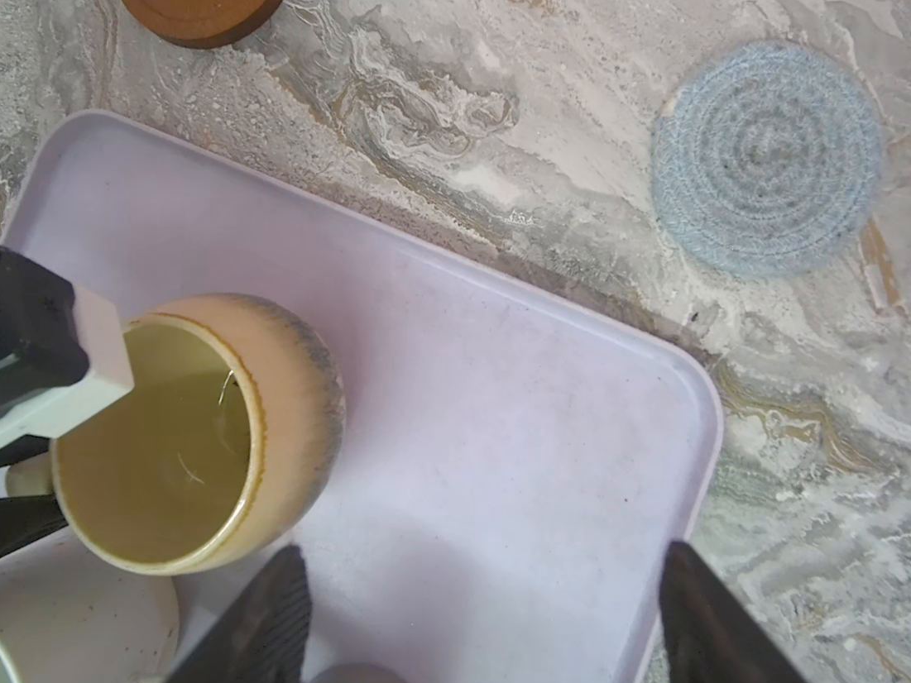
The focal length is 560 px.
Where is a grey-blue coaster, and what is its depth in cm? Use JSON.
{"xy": [769, 137], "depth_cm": 26.9}
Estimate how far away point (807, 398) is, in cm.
26.0
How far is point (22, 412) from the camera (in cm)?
14.7
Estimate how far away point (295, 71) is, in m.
0.310
